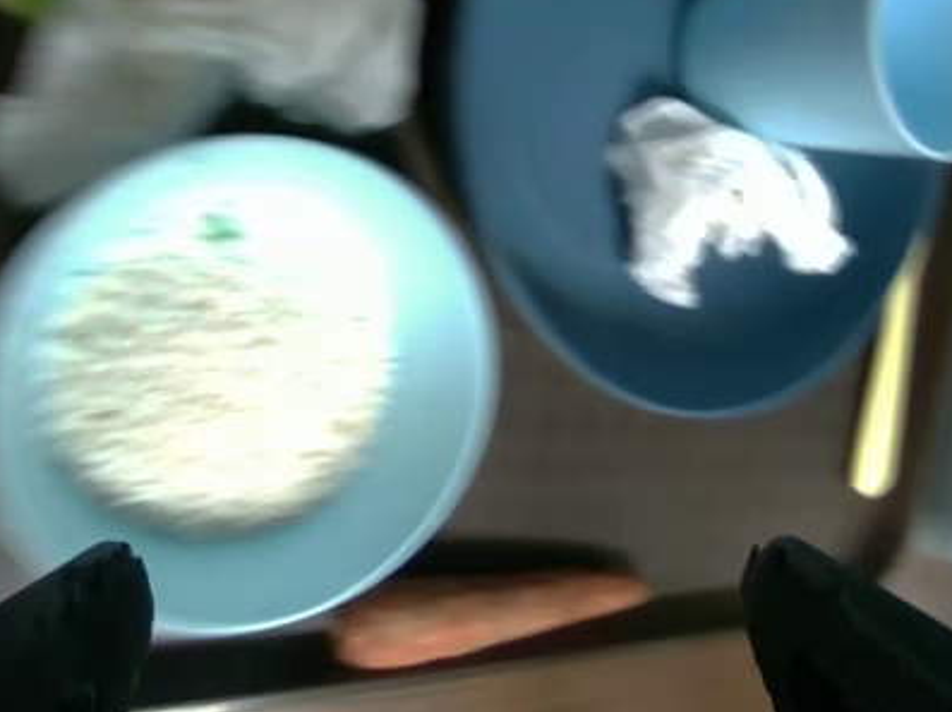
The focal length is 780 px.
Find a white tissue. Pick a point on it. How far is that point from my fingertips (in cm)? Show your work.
Where the fingertips would meet: at (435, 582), depth ≈ 9.5 cm
White tissue: at (727, 192), depth ≈ 25.4 cm
Forward = object depth - fingertip depth = 25.4 - 9.5 = 15.9 cm
Right of the fingertips ≈ 9.4 cm
Down from the fingertips ≈ -7.1 cm
Total distance = √(forward² + right² + down²) = √(15.9² + 9.4² + (-7.1)²) = 19.8 cm
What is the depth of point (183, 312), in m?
0.21
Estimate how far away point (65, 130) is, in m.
0.19
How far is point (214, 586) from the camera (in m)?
0.20
